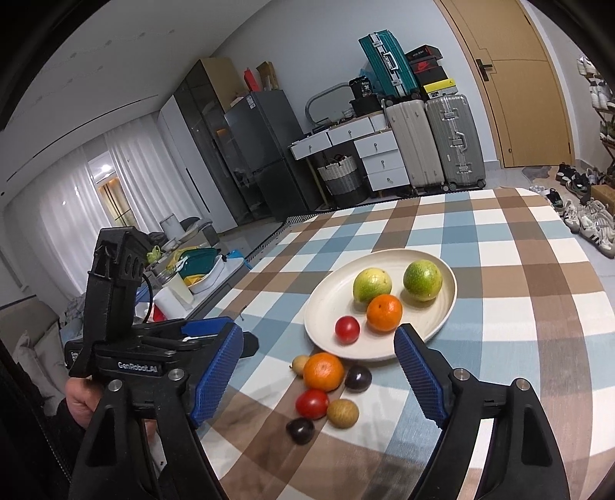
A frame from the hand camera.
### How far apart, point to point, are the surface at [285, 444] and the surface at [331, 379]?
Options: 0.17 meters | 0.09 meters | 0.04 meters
0.09 meters

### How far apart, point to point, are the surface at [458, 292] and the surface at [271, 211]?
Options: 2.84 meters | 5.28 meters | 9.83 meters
2.84 meters

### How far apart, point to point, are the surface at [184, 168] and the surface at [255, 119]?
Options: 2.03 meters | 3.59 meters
2.03 meters

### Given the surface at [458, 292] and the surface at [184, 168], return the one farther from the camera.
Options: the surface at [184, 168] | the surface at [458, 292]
the surface at [184, 168]

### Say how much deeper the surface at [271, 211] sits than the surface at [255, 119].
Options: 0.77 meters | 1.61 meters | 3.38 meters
0.77 meters

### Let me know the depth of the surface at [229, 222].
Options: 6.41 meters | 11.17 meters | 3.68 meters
3.68 meters

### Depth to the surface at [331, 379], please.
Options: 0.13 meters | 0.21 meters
0.21 meters

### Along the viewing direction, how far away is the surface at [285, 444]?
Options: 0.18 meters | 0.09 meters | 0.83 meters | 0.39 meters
0.18 meters

